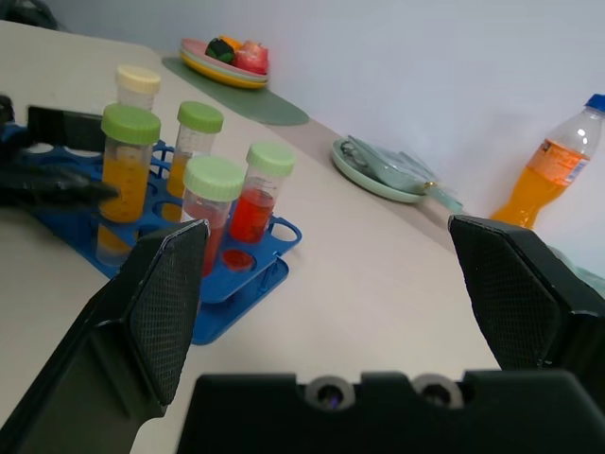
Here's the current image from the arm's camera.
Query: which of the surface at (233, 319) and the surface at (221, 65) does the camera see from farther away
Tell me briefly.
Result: It's the surface at (221, 65).
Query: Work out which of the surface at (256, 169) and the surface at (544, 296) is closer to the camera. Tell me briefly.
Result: It's the surface at (544, 296).
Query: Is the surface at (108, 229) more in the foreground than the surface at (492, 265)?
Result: No
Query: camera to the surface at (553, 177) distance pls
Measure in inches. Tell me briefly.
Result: 19.7 inches or so.
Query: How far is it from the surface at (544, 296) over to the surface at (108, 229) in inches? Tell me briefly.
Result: Around 10.3 inches.
